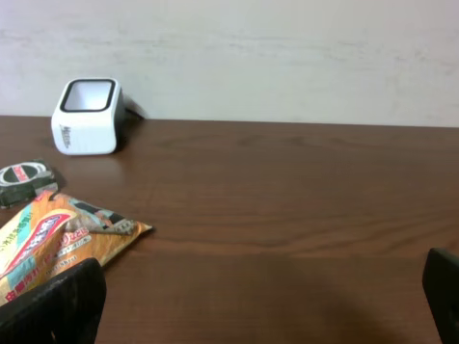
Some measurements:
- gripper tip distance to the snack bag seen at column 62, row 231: 255 mm
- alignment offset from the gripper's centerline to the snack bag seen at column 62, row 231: 176 mm to the left and 96 mm down
